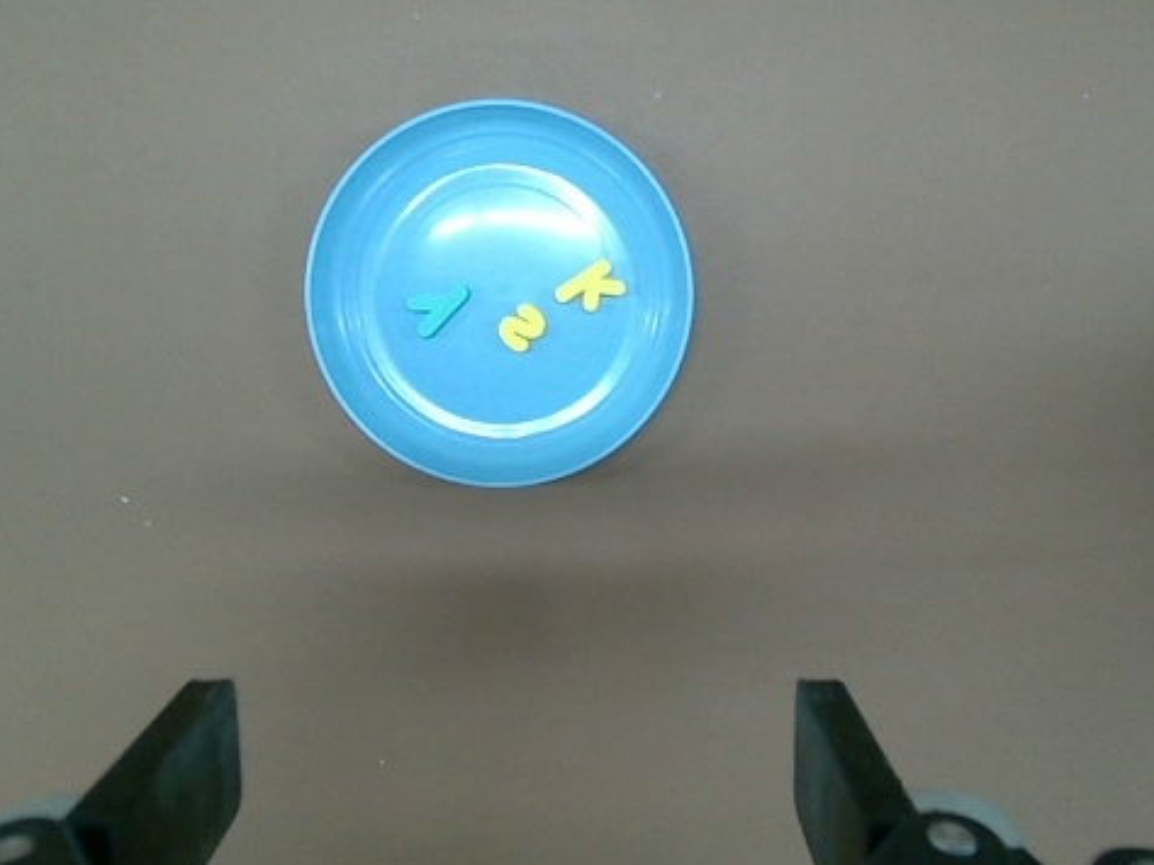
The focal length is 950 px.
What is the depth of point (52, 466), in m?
0.506
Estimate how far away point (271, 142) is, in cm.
49.6
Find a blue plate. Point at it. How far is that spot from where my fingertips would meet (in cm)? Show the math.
Where the fingertips would meet: at (520, 698), depth ≈ 16.4 cm
Blue plate: at (500, 264), depth ≈ 49.6 cm
Forward = object depth − fingertip depth = 49.6 − 16.4 = 33.2 cm
Right of the fingertips ≈ -3.1 cm
Down from the fingertips ≈ -10.3 cm
Total distance = √(forward² + right² + down²) = √(33.2² + (-3.1)² + (-10.3)²) = 34.9 cm
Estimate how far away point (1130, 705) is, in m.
0.526
